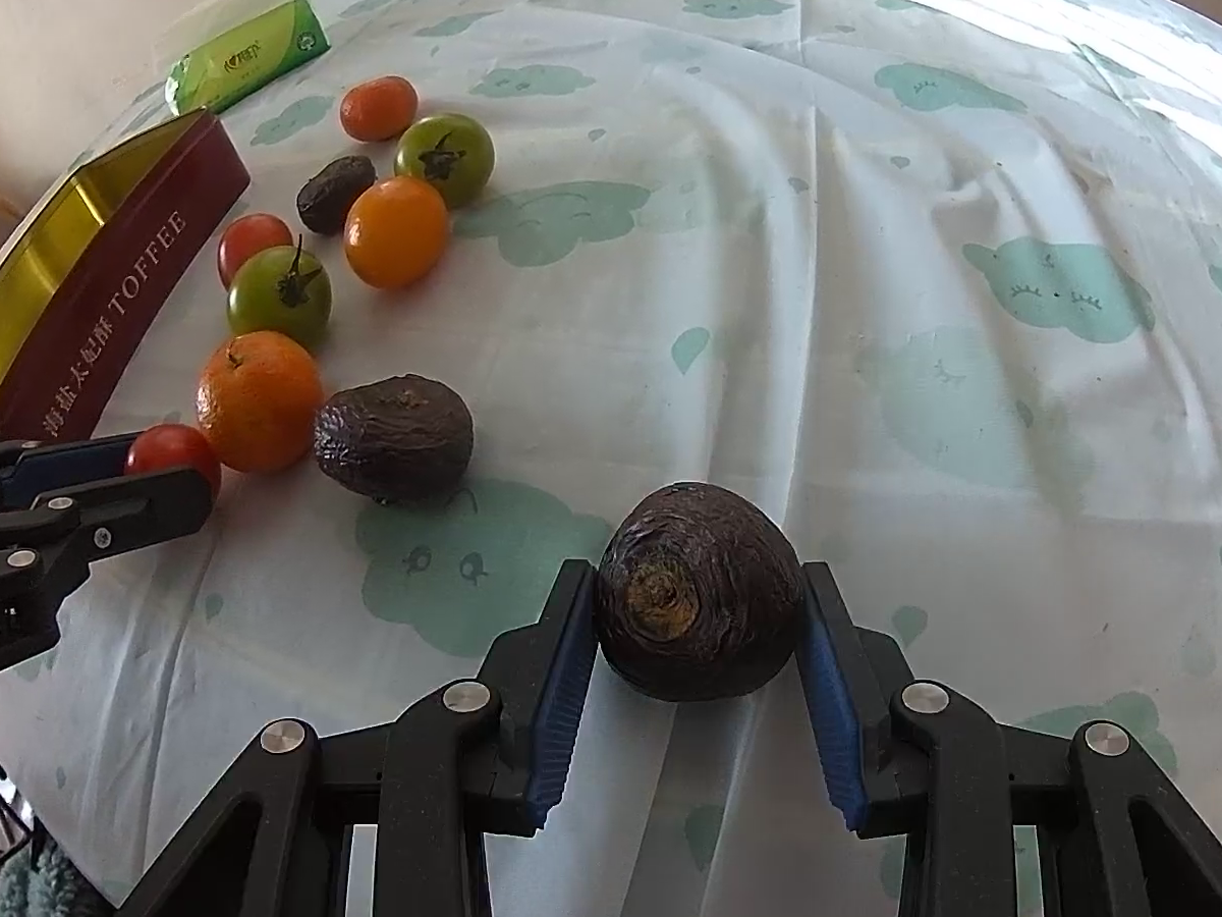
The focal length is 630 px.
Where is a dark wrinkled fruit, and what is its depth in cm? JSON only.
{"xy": [698, 596], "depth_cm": 10.2}
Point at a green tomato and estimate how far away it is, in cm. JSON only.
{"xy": [448, 150], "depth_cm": 19.1}
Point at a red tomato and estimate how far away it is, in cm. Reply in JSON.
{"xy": [257, 232], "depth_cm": 18.3}
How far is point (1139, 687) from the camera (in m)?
0.105
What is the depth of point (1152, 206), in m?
0.195
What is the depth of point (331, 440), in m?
0.129
